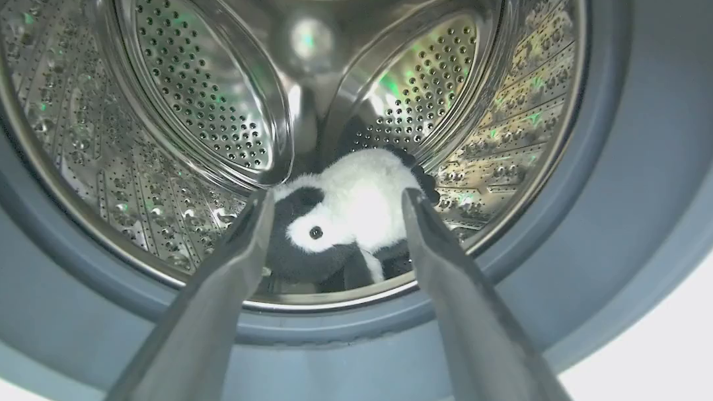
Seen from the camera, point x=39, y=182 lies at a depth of 0.166m.
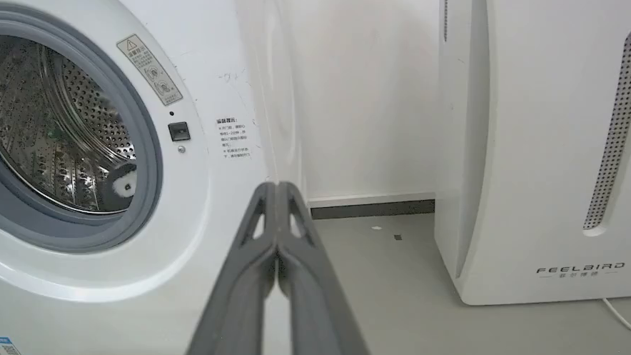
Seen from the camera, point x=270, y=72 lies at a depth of 0.482m.
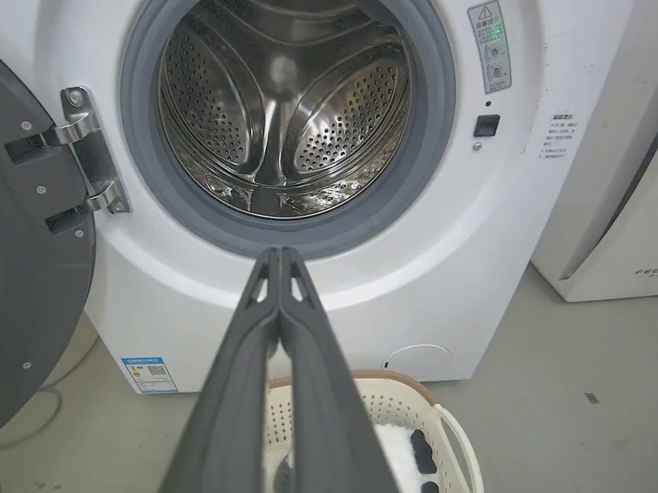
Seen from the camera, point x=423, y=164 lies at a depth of 0.383m.
